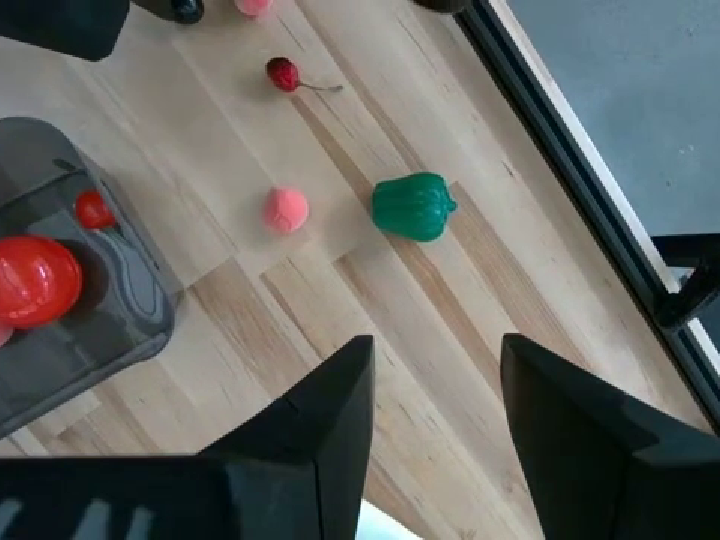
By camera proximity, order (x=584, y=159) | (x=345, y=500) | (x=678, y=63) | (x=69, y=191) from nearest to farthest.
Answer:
(x=345, y=500), (x=69, y=191), (x=584, y=159), (x=678, y=63)

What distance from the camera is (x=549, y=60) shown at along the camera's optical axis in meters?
1.298

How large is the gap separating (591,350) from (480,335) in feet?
0.321

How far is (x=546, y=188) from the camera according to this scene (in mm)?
378

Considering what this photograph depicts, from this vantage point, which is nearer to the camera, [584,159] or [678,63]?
[584,159]

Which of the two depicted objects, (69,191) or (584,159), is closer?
(69,191)

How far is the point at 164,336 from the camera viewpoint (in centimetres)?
34.0

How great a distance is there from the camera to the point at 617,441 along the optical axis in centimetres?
5.8

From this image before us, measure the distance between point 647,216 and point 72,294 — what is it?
1.445 m

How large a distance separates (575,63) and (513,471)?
127.9 cm

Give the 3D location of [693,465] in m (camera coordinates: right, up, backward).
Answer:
(0.032, -0.019, -0.044)

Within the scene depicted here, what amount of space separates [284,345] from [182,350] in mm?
69

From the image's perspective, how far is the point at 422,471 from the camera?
368mm

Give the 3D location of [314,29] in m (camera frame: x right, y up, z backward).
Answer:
(-0.032, 0.174, -0.355)

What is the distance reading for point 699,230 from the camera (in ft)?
4.459

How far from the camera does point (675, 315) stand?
0.361m

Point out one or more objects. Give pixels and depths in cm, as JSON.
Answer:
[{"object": "green pepper", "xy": [411, 206], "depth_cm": 32.6}]

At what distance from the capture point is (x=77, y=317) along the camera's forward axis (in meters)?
0.335
